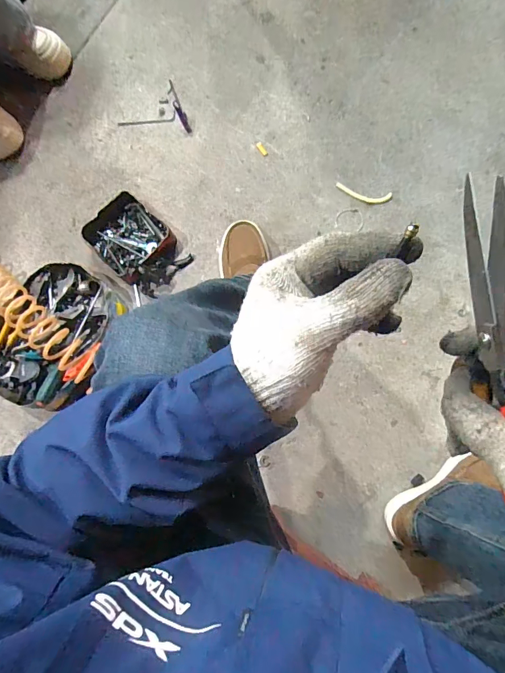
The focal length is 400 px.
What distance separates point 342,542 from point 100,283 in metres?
0.735

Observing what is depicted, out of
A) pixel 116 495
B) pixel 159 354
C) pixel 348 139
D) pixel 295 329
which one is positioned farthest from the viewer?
pixel 348 139

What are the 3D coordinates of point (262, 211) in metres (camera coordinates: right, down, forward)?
(0.022, -0.278, 0.877)

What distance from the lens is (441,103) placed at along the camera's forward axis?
0.864m

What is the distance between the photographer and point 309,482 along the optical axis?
80.4cm

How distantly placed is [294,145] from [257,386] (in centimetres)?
79.1

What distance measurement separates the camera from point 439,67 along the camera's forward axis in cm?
86.9

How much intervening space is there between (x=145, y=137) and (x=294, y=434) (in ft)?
2.446

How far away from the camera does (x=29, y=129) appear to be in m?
0.938

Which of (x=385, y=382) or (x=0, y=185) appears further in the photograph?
(x=0, y=185)

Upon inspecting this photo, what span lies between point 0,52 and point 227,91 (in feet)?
1.645

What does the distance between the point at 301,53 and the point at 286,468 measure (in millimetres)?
913

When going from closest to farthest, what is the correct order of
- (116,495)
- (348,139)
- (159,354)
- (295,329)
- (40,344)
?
(295,329) → (116,495) → (159,354) → (40,344) → (348,139)

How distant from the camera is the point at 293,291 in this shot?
0.254 metres

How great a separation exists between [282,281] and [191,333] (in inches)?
5.25

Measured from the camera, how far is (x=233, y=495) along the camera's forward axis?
388 mm

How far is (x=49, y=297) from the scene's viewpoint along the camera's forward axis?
2.789ft

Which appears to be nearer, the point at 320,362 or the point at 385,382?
the point at 320,362

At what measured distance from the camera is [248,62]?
0.903m

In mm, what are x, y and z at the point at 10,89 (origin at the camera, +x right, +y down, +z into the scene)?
(-560, -572, 915)

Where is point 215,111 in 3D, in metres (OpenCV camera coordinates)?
(-0.084, -0.515, 0.903)

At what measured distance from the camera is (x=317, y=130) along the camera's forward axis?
88.2 cm

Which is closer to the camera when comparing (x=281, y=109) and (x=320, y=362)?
(x=320, y=362)
